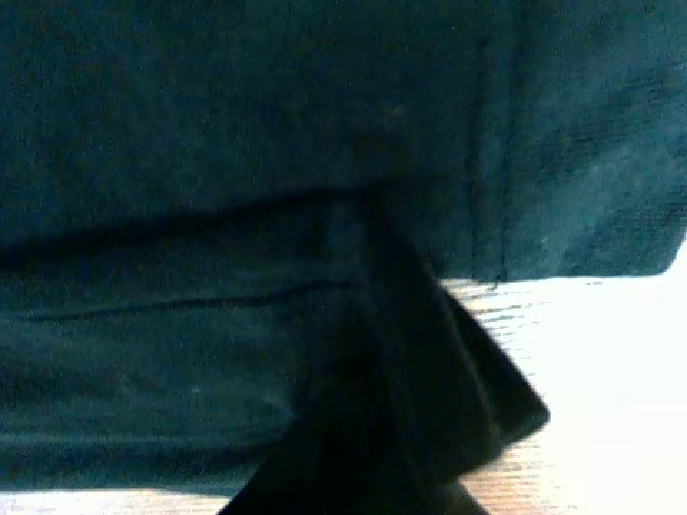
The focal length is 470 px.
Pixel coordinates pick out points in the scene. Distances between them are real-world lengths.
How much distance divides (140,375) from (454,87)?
0.274 ft

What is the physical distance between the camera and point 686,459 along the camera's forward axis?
9.7cm

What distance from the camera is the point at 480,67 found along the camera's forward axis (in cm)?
6.4

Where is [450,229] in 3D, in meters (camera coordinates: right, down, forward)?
(0.017, -0.005, 0.076)

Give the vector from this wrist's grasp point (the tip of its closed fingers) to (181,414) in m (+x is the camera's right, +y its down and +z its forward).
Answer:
(-0.039, 0.001, 0.011)

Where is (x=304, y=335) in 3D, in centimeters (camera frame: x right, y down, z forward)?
(-0.7, 1.5, 8.9)

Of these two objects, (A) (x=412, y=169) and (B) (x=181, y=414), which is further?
(B) (x=181, y=414)

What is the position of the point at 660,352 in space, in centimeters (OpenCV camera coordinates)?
(5.8, 1.7, 8.3)

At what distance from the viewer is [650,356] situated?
0.083 meters

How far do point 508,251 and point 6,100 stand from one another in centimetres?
8.4

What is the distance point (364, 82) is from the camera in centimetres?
6.7

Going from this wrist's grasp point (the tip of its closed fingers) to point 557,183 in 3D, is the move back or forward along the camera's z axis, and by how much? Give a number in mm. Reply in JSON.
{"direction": "back", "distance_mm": 26}

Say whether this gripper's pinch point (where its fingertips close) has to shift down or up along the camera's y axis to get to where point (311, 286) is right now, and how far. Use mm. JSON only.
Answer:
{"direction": "up", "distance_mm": 29}

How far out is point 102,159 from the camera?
0.079m

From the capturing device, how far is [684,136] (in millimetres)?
64

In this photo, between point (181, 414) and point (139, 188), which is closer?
point (139, 188)

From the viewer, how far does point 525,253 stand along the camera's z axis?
7.5cm

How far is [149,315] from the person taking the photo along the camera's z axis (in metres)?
0.091

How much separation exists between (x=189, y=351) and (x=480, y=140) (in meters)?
0.068

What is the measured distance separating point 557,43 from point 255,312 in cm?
6.6

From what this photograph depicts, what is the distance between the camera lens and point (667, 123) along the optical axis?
64 mm

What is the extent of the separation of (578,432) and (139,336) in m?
0.092

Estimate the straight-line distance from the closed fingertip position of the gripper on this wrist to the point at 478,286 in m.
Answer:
0.040
